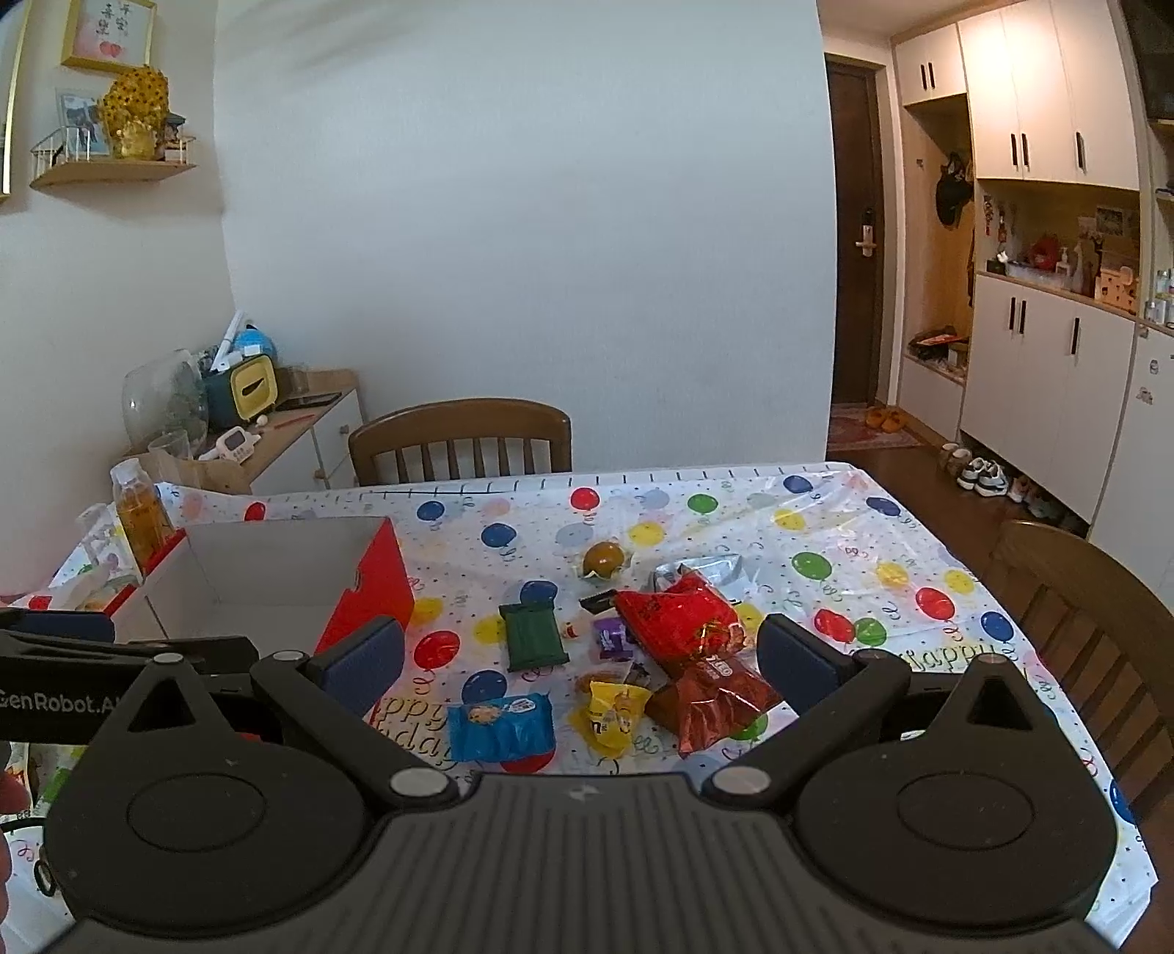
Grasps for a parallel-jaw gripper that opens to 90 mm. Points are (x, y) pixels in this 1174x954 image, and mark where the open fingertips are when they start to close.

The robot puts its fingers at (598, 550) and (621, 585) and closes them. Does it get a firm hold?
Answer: Yes

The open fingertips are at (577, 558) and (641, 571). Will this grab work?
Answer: Yes

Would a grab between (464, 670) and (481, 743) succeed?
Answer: No

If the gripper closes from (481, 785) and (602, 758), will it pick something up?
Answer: No

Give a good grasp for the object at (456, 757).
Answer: [[445, 746], [561, 727]]

